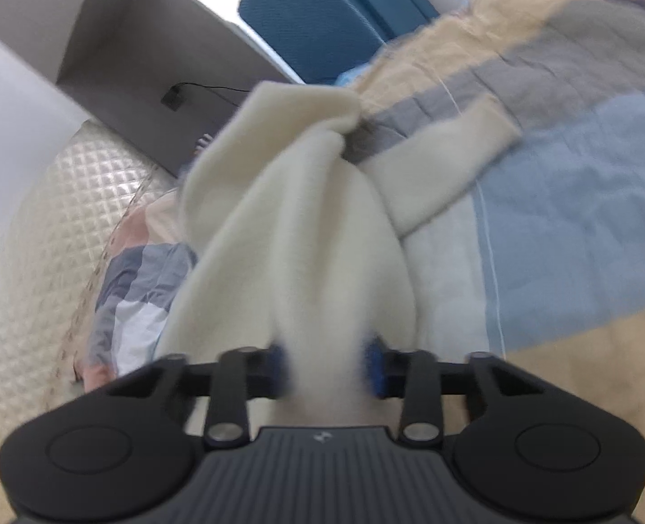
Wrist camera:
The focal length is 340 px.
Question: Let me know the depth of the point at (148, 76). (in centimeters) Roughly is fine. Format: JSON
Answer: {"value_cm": 121}

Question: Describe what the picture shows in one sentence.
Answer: A black gripper holds up a soft cream-coloured garment or cloth over a bed with patchwork-style bedding in blue, grey, white and tan, beside a quilted cream surface.

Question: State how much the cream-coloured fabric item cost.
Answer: Can't tell from the photo.

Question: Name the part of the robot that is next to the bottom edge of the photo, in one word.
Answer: Gripper

